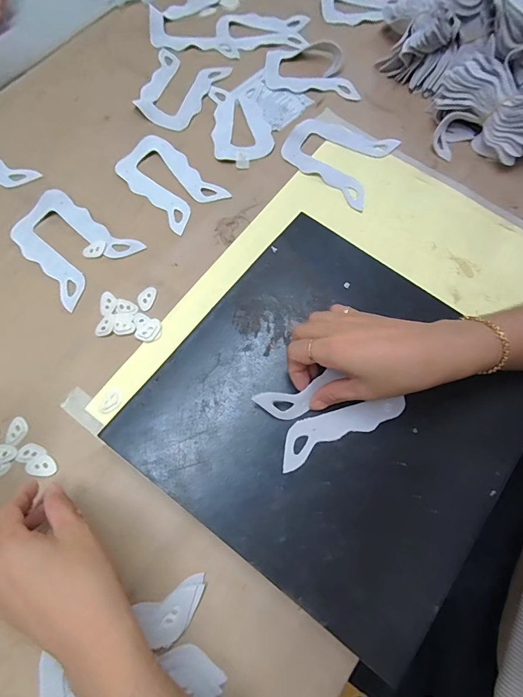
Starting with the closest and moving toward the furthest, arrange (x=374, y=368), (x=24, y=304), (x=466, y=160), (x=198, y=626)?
(x=374, y=368) → (x=198, y=626) → (x=24, y=304) → (x=466, y=160)

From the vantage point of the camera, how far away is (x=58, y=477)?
13.43 inches

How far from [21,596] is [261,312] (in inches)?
10.64

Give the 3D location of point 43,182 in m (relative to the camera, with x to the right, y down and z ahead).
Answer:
(-0.250, -0.191, 0.441)

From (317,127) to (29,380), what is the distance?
0.43 metres

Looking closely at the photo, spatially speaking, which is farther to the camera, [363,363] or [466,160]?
[466,160]

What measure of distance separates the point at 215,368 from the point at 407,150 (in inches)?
14.35

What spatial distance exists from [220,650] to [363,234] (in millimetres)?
408

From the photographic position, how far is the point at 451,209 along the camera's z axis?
0.43 metres

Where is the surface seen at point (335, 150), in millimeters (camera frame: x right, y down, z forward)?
(91, -242, 453)

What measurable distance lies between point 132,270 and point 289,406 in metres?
0.22

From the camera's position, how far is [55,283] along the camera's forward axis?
1.313 ft

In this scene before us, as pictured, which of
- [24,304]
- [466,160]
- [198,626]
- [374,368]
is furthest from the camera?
[466,160]

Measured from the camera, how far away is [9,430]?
0.35 metres

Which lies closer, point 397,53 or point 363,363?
point 363,363

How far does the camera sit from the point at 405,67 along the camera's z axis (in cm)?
47.1

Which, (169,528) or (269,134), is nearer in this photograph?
(169,528)

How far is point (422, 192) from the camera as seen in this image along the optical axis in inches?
17.10

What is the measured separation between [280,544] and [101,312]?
0.911ft

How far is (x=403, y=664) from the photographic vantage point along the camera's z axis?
27.5 centimetres

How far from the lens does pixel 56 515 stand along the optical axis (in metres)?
0.28

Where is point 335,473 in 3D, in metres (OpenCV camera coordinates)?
(0.065, 0.108, 0.321)

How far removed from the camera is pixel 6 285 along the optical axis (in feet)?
1.31
